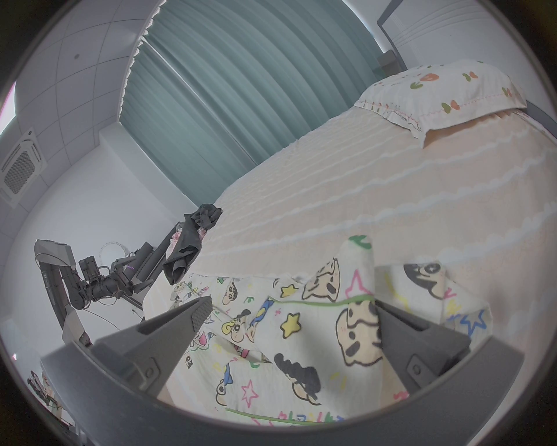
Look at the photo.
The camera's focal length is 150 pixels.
From this vantage point, how far off is the point at [298, 256]?
1: 22.4 cm 2: 33.0 cm
-> 1
From where this photo was taken, how far away is the point at [153, 300]?
1: 268.9 cm 2: 128.0 cm 3: 61.0 cm
-> 3
Checking: how far is the point at [239, 181] from my camera right now?
1: 85.3 cm 2: 52.0 cm 3: 139.9 cm
-> 3
how far the point at [187, 151] from the point at [162, 293]
1: 320.8 cm 2: 518.5 cm 3: 198.5 cm
-> 3
